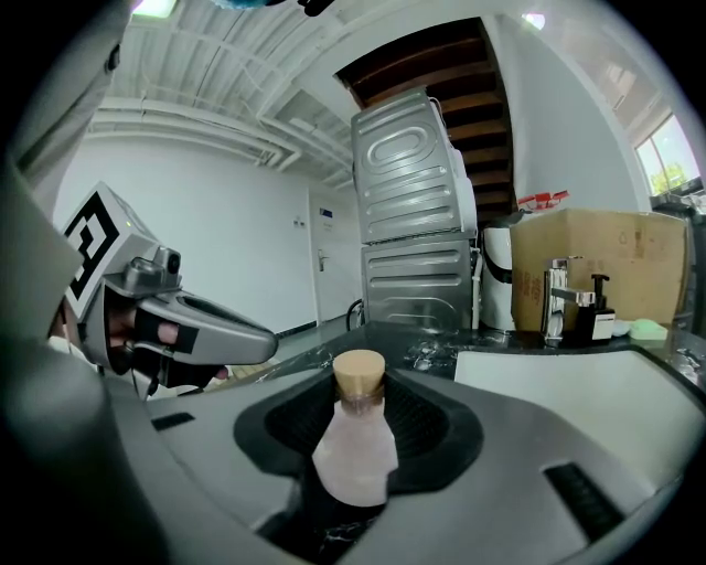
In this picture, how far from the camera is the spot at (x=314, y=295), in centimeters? 237.8 cm.
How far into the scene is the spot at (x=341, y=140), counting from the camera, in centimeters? 183.2 cm.
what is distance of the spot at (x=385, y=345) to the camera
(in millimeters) 339 mm.
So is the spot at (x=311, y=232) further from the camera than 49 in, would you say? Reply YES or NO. YES.
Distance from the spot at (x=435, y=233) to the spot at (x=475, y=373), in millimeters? 552 mm.
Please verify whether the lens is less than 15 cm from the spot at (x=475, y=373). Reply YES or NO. NO.
